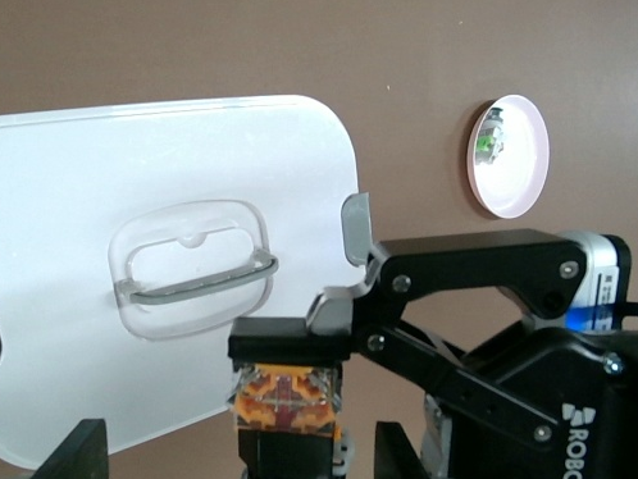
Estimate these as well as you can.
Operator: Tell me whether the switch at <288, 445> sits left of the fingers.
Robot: no
